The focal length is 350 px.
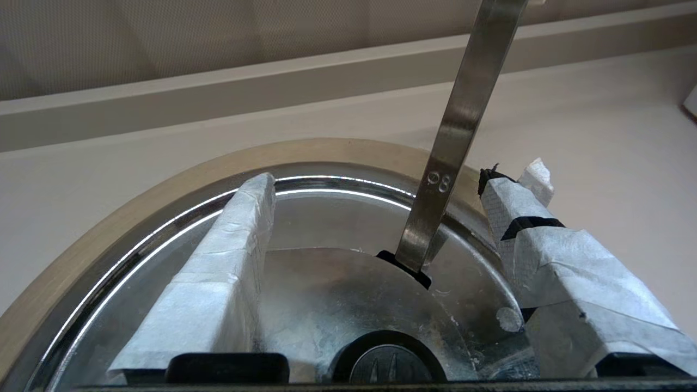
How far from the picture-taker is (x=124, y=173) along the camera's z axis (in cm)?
23.7

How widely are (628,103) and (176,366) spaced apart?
32.6 cm

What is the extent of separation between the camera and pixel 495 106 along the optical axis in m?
0.27

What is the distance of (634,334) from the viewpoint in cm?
6.4

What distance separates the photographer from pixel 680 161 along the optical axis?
228 millimetres

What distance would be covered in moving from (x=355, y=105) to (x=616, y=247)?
0.19 metres

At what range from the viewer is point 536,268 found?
3.42 inches

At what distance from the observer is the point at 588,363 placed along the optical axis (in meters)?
0.07

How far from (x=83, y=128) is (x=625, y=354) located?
32.1cm

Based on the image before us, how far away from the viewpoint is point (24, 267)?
200mm

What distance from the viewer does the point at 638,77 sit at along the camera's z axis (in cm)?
27.1

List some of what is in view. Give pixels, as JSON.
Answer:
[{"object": "stainless lid", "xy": [305, 294]}]

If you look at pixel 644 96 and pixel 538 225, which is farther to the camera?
pixel 644 96

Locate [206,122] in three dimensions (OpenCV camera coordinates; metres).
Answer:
(-0.108, -0.056, 0.261)

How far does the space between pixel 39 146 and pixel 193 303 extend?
10.84 inches

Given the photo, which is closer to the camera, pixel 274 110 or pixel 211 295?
pixel 211 295

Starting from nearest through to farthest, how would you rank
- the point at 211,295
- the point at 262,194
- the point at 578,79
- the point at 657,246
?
the point at 211,295 < the point at 262,194 < the point at 657,246 < the point at 578,79

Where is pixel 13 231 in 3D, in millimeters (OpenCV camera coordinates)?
(-208, 21, 214)
